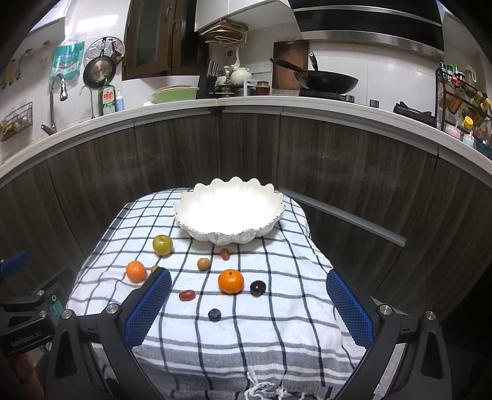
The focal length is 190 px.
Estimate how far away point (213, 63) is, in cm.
102.4
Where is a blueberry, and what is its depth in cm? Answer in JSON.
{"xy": [214, 314], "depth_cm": 26.7}
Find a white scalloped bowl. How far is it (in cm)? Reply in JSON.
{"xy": [221, 213], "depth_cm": 54.2}
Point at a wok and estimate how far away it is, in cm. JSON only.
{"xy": [318, 81], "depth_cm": 64.2}
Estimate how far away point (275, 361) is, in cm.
20.1
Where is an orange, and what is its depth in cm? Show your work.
Pixel: (231, 279)
Opposite edges: (217, 281), (244, 281)
Size in pixels = 244 − 217 = 27 px
Real size ≈ 4.6 cm
Distance = focal length × real size / size in pixels = 190 × 4.6 / 27 = 32.4 cm
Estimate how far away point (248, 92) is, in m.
1.146
